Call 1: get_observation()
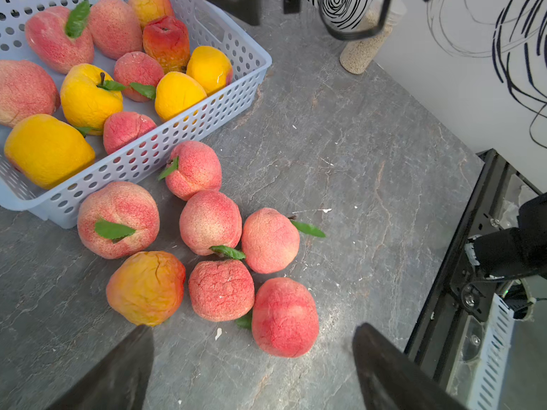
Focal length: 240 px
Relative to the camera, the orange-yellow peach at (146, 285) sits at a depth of 209 mm.
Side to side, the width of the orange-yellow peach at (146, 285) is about 64 mm.
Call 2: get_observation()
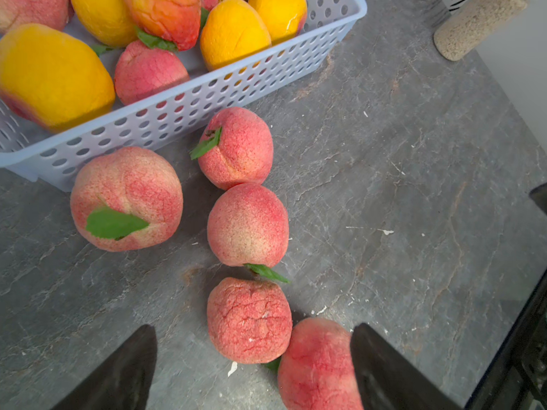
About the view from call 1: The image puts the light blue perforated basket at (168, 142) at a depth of 291 mm.
